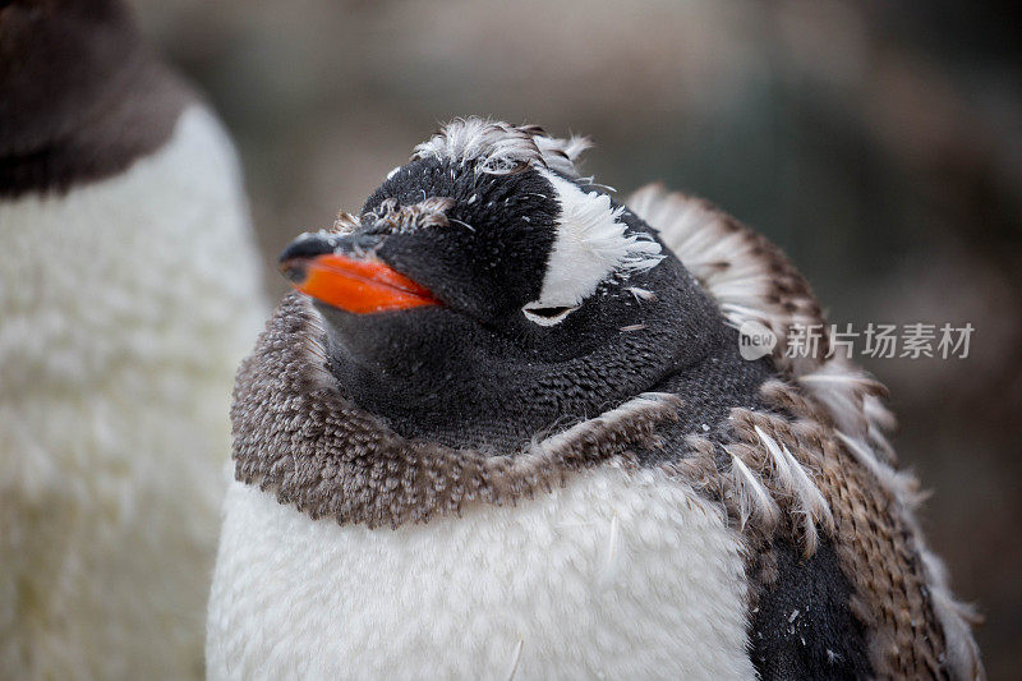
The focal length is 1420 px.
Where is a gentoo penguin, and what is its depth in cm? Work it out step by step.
Location: (558, 450)
Edge pixels: (239, 380), (916, 527)
Size in pixels = √((916 - 239)² + (527 - 380)²) = 693 px
True size ≈ 22.0 cm
Depth = focal length × true size / size in pixels = 1420 × 22.0 / 693 = 45.1 cm
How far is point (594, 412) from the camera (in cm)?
45.4
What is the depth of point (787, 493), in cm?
46.0
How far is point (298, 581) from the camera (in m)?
0.453
